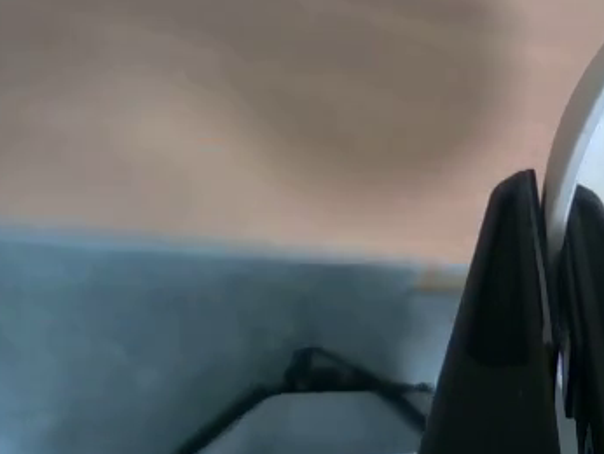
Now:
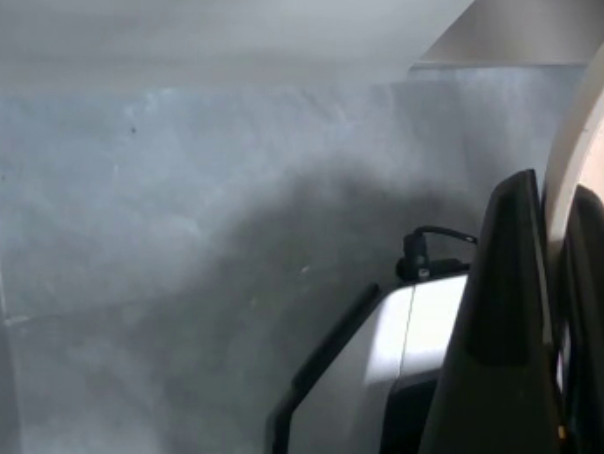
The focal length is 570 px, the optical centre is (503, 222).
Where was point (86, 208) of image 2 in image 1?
[33, 318]
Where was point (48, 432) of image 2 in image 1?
out of view
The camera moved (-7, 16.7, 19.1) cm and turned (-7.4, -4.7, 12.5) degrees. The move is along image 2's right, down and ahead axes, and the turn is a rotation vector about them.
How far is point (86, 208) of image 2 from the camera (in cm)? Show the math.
In image 1: (33, 318)
Lens distortion: too large to triangulate
Estimated depth ≈ 61.6 cm
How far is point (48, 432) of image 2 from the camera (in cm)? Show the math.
In image 1: out of view, so can't triangulate
Estimated depth ≈ 61.7 cm
